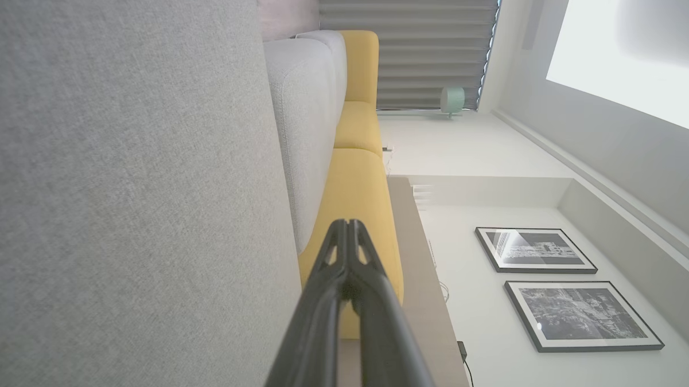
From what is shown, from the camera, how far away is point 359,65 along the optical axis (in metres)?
2.828

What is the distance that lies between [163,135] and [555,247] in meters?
2.298

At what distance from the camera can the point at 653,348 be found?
4.030 feet

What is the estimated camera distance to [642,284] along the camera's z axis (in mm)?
1495

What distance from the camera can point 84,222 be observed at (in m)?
0.137

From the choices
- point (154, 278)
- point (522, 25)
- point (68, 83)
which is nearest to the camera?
point (68, 83)

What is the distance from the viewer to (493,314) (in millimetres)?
1445

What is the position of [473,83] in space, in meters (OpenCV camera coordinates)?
(1.739, -1.484, 3.799)

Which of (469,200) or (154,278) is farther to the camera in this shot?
(469,200)

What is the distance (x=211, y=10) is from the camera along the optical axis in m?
0.252

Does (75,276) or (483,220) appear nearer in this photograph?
(75,276)

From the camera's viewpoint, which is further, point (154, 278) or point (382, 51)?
point (382, 51)

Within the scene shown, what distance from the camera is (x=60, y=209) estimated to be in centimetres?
12.6

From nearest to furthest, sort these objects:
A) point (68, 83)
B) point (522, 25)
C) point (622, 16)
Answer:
point (68, 83) → point (622, 16) → point (522, 25)

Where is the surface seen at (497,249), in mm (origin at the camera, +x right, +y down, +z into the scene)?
(1013, 373, 1826)

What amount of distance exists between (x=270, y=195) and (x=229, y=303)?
0.539ft

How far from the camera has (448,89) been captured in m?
3.342

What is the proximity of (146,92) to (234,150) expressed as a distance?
0.381 feet

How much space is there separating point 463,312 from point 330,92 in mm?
1309

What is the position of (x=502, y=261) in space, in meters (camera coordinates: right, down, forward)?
(0.992, 0.429, 1.726)

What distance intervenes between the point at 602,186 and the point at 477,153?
95.3 centimetres

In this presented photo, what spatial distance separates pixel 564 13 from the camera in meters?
2.721

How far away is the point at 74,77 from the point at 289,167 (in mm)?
585
